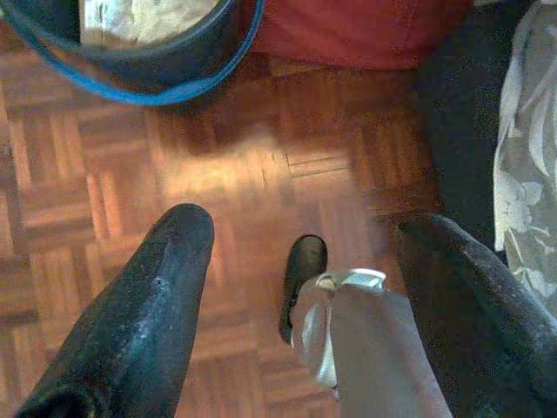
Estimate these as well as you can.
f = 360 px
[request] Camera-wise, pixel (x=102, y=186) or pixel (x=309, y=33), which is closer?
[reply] pixel (x=309, y=33)
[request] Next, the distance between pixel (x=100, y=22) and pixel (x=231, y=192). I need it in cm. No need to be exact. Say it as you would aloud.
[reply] thirty-two centimetres
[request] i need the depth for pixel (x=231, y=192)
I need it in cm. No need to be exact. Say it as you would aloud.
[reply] sixty-four centimetres
